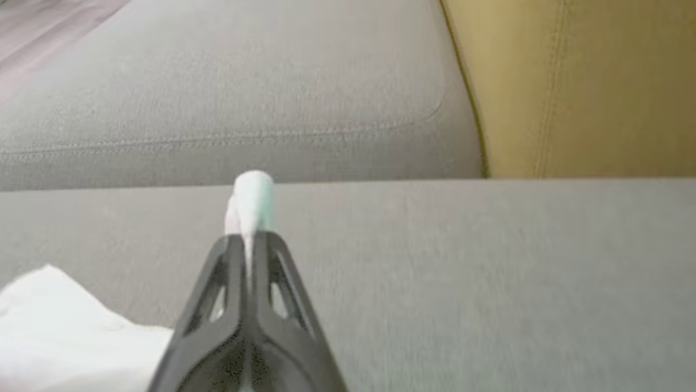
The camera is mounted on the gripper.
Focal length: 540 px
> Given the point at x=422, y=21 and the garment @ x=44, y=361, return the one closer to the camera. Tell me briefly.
It's the garment @ x=44, y=361.
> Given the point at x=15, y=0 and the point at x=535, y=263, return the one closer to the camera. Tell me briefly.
It's the point at x=535, y=263.
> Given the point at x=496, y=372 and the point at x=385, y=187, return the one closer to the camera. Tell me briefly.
It's the point at x=496, y=372.
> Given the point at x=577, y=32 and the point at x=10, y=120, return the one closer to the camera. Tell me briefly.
It's the point at x=577, y=32.
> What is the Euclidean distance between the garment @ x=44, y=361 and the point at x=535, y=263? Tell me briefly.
Roughly 21.2 centimeters.
